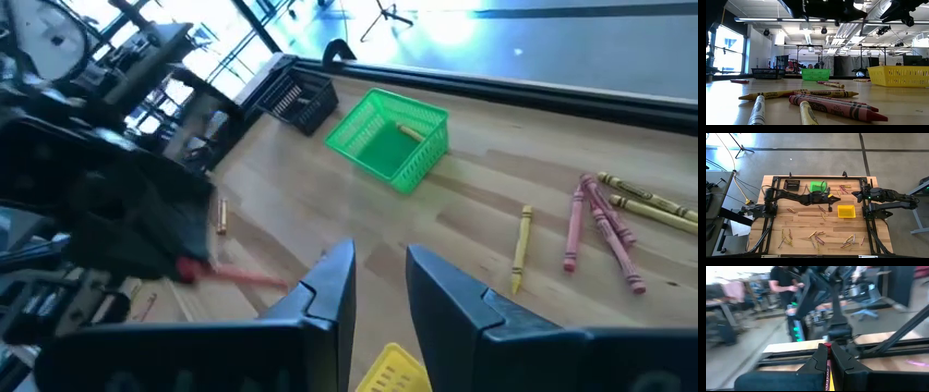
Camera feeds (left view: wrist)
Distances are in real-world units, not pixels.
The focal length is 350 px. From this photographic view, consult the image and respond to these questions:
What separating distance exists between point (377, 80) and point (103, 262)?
1.717ft

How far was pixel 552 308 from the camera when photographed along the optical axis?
1.002 feet

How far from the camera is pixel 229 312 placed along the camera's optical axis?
49.1cm

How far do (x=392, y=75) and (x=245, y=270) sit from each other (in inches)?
15.49

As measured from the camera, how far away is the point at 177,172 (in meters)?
0.217

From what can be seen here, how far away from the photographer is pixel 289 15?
3320 mm

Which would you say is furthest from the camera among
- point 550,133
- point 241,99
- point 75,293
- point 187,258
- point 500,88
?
point 241,99

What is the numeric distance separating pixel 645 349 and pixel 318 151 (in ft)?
1.896

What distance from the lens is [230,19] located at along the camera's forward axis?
2980 millimetres

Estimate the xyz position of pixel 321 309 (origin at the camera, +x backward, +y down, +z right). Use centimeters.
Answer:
(-6.5, 2.1, -0.6)

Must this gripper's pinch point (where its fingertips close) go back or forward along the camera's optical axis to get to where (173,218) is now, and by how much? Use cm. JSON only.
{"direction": "forward", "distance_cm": 8.6}

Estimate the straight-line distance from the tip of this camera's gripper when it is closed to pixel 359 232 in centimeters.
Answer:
35.1

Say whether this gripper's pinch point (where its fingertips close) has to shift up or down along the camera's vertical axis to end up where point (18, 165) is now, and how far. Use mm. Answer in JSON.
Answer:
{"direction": "up", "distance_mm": 33}

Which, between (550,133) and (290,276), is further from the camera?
(290,276)

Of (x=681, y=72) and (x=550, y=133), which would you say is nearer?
(x=550, y=133)

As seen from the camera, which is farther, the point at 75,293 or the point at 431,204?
the point at 431,204

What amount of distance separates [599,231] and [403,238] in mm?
194

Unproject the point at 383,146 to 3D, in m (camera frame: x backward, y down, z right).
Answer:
(-0.522, -0.074, 0.041)

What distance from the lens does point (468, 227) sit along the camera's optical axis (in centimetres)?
38.7

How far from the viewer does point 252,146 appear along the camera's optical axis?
719 mm

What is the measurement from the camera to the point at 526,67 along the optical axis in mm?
1647

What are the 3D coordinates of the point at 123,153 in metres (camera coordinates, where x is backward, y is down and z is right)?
(-0.196, -0.024, -0.129)

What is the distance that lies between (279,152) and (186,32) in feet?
2.018

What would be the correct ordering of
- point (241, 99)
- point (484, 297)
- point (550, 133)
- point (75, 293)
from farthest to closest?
point (241, 99)
point (550, 133)
point (75, 293)
point (484, 297)

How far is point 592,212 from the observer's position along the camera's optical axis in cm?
33.1

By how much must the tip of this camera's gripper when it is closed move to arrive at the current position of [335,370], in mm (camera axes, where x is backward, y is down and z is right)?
(46, 13, -14)
